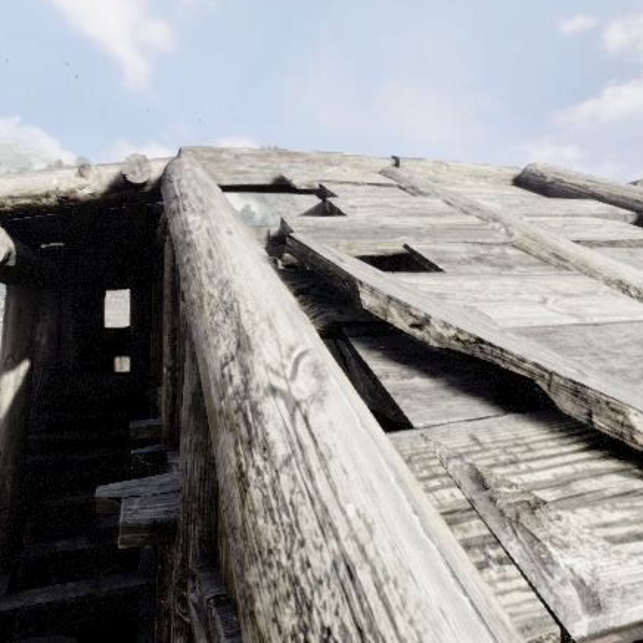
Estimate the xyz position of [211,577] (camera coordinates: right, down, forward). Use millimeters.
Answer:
(-528, 1184, 2341)

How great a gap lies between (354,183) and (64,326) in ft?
21.3

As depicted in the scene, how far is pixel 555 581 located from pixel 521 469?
1.15 ft

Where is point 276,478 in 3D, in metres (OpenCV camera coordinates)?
(-0.12, 0.40, 1.27)

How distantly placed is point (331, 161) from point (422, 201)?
4.70ft

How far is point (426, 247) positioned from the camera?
3.49 m

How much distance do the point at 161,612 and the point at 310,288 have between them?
158 inches

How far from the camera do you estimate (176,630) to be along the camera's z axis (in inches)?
103

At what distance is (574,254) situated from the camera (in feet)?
11.5

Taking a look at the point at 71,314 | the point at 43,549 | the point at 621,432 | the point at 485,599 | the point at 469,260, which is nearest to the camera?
the point at 485,599

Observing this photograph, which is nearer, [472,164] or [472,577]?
[472,577]

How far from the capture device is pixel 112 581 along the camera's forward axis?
6620mm

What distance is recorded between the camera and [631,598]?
47.0 inches

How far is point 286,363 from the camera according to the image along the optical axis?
161cm

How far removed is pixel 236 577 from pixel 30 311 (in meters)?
6.66

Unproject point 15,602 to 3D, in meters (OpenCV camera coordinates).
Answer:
(-3.89, 3.51, 6.10)

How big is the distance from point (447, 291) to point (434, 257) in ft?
2.13

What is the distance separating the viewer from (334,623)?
96cm

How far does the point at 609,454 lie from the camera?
161 cm

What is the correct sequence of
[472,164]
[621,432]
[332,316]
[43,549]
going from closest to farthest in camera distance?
[621,432], [332,316], [472,164], [43,549]

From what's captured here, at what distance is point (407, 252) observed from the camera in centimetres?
356

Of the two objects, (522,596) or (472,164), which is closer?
(522,596)

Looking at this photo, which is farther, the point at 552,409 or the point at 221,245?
the point at 221,245
